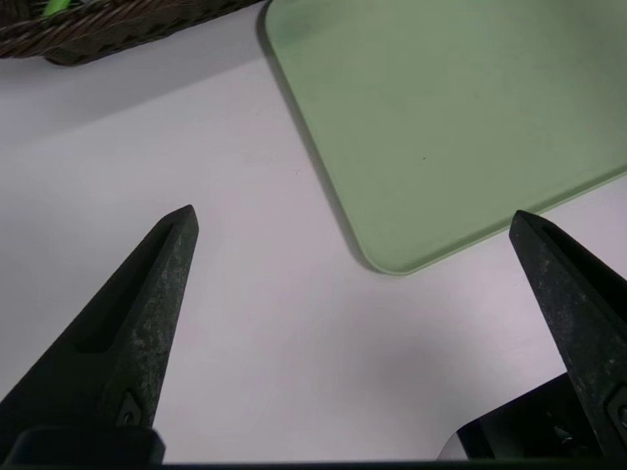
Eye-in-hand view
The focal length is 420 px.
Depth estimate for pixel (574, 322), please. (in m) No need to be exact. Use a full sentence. In camera coordinates, pixel (574, 322) has a depth of 0.09 meters.
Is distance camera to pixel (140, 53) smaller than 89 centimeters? yes
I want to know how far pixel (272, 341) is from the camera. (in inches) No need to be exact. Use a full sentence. Pixel (272, 341) has a depth from the camera of 14 inches.
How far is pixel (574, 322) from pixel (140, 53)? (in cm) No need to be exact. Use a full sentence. Between pixel (574, 322) and pixel (140, 53), the distance is 39 centimeters.
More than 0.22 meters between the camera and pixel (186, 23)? yes
